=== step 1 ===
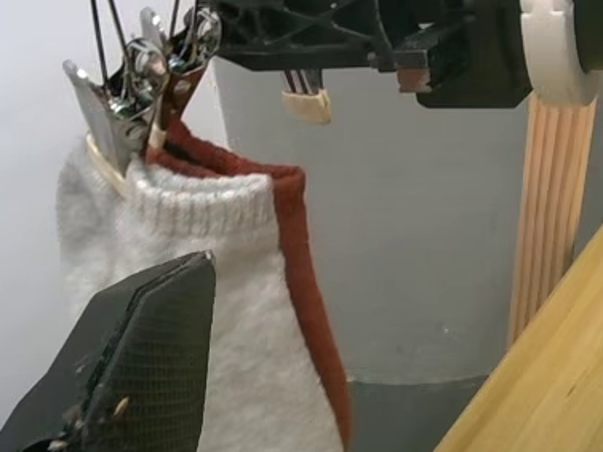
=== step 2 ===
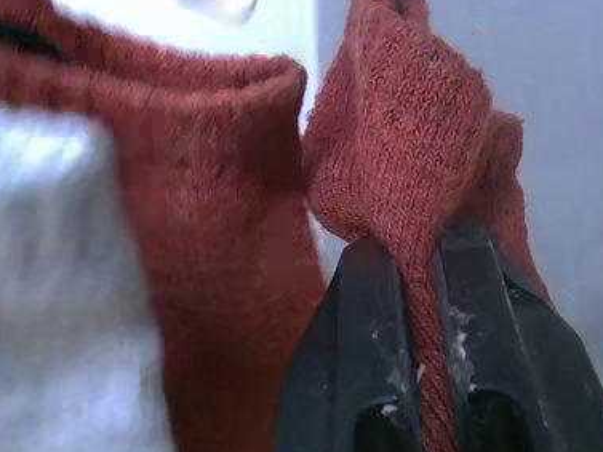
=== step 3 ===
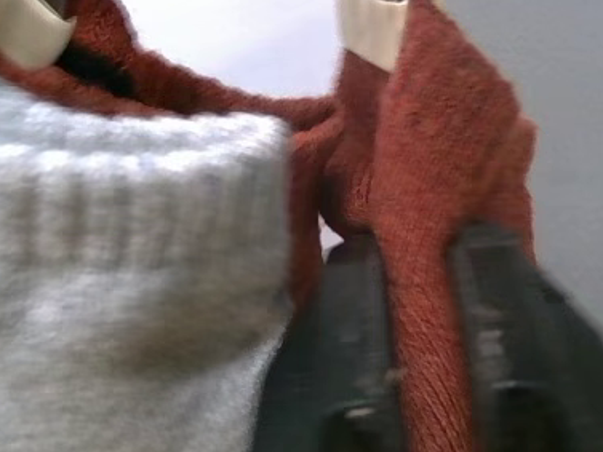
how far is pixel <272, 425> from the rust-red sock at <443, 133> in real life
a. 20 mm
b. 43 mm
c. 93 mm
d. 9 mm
b.
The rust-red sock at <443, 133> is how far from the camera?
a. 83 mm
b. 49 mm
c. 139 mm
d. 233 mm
a.
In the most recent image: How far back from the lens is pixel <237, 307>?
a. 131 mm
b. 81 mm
b.
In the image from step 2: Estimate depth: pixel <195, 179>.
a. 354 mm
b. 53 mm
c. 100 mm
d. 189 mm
c.
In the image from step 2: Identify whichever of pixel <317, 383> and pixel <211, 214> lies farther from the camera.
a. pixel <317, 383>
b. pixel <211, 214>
b.
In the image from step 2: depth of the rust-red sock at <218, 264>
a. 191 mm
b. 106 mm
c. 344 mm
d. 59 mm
b.
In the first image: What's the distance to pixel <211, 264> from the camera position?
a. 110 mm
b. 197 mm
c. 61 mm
a.
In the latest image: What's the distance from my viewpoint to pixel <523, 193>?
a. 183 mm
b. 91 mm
b.
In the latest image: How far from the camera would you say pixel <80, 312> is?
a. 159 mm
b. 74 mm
b.
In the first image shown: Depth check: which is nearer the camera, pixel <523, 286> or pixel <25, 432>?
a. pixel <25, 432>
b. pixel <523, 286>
a.
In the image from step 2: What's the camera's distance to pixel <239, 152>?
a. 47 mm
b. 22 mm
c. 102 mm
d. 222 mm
c.
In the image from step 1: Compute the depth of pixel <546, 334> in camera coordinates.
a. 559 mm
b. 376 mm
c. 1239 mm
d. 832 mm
b.
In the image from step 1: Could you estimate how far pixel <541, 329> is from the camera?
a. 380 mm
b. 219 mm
a.
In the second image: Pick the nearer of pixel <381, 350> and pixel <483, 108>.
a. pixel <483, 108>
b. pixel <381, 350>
b.
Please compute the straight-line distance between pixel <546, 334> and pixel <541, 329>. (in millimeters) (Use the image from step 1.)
5 mm
